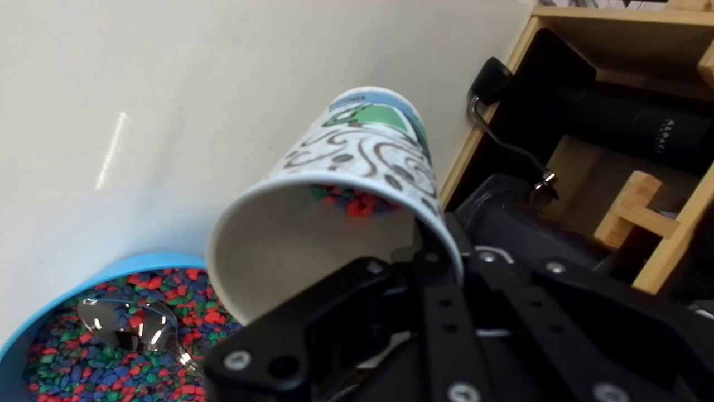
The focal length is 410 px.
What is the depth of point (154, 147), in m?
0.27
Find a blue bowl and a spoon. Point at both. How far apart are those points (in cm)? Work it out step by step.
Blue bowl: pixel (142, 263), depth: about 24.1 cm
Spoon: pixel (149, 335), depth: about 27.8 cm
Offset across the image: about 5.7 cm
Depth offset = 27.8 - 24.1 = 3.7 cm
Total distance = sqrt(offset across the image^2 + depth offset^2) = sqrt(5.7^2 + 3.7^2) = 6.8 cm
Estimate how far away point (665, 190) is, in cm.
27.3
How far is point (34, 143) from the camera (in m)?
0.24
